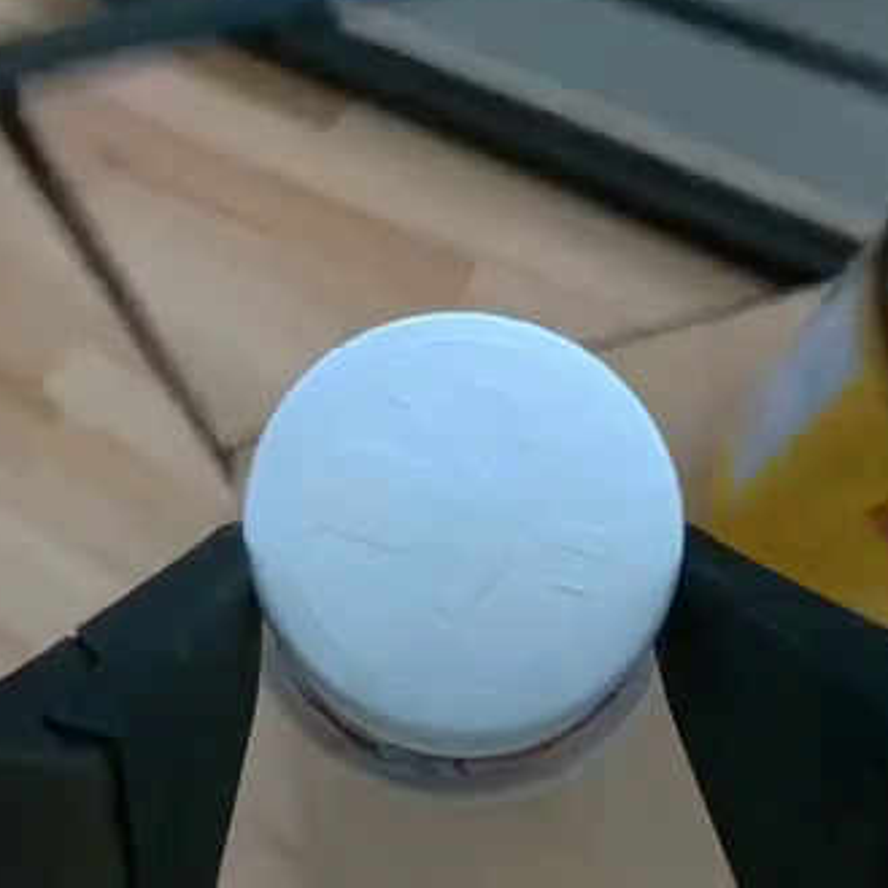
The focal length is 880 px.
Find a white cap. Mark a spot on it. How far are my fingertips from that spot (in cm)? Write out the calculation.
Where the fingertips would meet: pixel (465, 560), depth ≈ 10.9 cm
White cap: pixel (462, 500), depth ≈ 9.7 cm
Ahead = object depth - fingertip depth = 9.7 - 10.9 = -1.2 cm
Right of the fingertips ≈ -0.1 cm
Down from the fingertips ≈ -0.9 cm
Distance = sqrt(ahead^2 + right^2 + down^2) = sqrt((-1.2)^2 + (-0.1)^2 + (-0.9)^2) = 1.5 cm
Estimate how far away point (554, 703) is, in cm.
9.0
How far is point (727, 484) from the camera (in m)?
0.20
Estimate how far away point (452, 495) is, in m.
0.10
